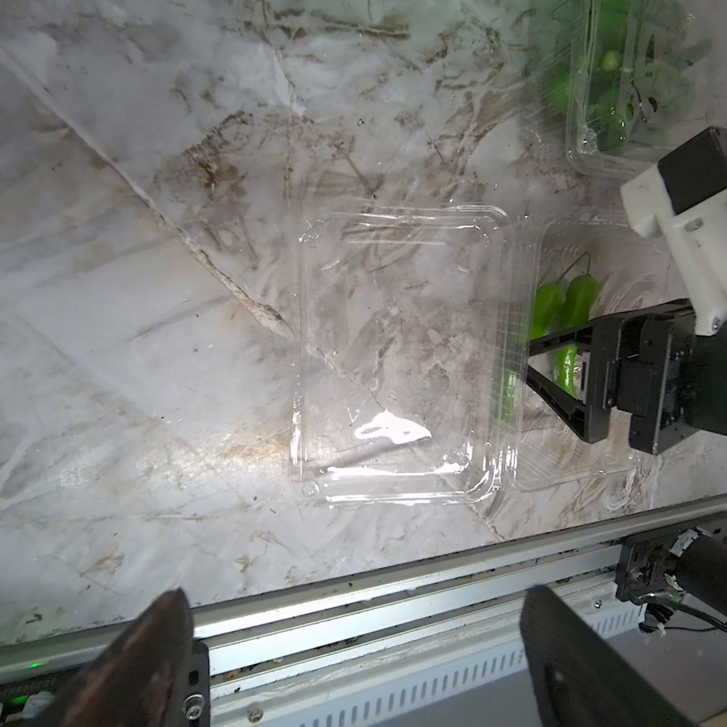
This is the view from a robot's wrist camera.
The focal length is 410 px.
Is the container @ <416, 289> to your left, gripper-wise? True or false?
false

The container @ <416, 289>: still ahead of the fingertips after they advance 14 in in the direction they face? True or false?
false

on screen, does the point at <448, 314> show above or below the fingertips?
above

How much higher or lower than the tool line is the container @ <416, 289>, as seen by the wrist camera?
0.5 in up

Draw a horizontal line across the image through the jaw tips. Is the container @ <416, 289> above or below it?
above

